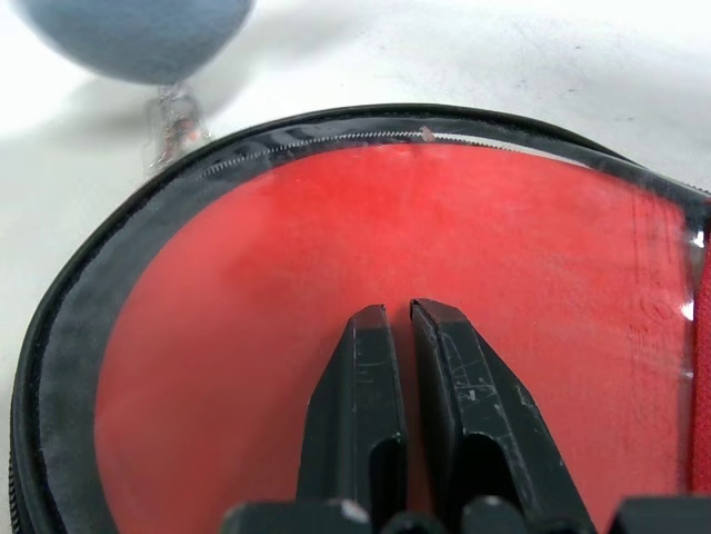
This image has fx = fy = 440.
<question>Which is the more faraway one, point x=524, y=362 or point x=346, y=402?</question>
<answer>Point x=524, y=362, it's more distant.</answer>
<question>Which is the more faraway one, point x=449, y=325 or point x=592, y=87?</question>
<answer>Point x=592, y=87, it's more distant.</answer>
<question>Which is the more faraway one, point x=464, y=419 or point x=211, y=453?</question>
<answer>Point x=211, y=453, it's more distant.</answer>
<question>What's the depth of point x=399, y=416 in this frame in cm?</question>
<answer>That's 6.2 cm.</answer>
